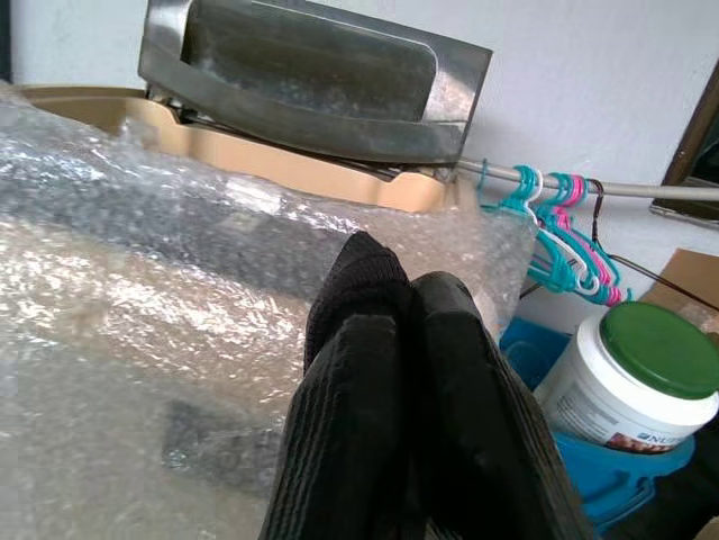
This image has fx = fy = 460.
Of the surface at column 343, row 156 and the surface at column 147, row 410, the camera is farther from the surface at column 343, row 156.
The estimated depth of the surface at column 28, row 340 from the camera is 10.1 inches.
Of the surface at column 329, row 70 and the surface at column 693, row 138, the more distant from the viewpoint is the surface at column 693, row 138.
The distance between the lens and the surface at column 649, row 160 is 28.8 inches.
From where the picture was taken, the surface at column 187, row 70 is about 23.2 inches away.
